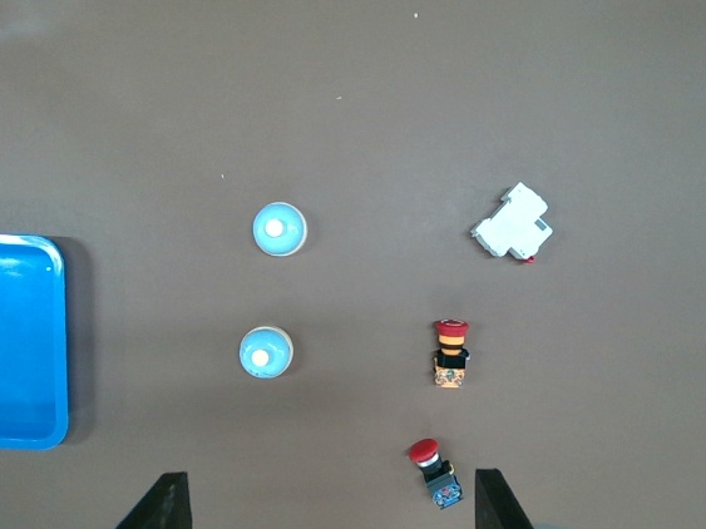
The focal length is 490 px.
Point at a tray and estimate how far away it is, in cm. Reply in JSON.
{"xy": [14, 381], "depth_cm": 61.2}
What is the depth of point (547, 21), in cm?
55.0
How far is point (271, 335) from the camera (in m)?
0.568
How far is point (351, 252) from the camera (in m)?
0.586
